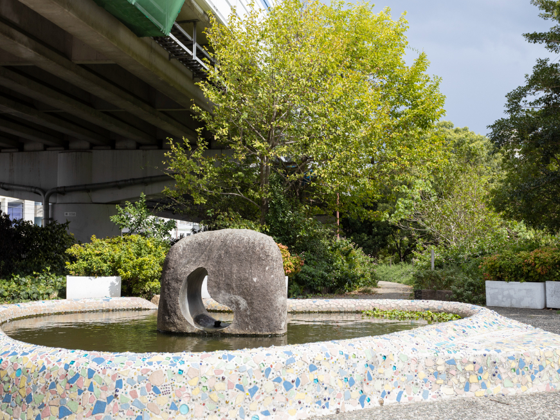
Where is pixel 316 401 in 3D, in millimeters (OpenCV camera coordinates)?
(308, 1605, 4291)

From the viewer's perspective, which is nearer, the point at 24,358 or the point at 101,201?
the point at 24,358

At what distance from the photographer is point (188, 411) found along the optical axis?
3986 millimetres

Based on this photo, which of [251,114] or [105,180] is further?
[105,180]

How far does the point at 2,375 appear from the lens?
4293 mm

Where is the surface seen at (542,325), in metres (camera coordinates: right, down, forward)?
(4.68, 2.06, 9.06)

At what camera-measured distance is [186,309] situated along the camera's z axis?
272 inches

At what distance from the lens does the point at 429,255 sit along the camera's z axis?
639 inches

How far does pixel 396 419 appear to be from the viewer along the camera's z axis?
4173mm

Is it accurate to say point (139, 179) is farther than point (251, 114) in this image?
Yes

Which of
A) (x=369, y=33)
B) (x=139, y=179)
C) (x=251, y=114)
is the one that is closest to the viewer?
(x=251, y=114)

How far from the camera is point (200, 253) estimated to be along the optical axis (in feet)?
22.2

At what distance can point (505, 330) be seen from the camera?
6.61 meters

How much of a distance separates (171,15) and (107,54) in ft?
7.48

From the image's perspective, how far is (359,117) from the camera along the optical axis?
53.5ft

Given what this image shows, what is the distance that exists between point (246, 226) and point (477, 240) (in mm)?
7097

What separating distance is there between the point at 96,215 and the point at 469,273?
22721 mm

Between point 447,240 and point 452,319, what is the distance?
12223 millimetres

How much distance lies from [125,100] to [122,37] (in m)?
5.05

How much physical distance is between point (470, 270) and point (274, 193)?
6.06 m

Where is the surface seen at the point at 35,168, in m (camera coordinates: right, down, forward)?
(-14.11, -2.42, 29.73)

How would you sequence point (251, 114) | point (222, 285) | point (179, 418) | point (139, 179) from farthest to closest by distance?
1. point (139, 179)
2. point (251, 114)
3. point (222, 285)
4. point (179, 418)

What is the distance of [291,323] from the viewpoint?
8.17m
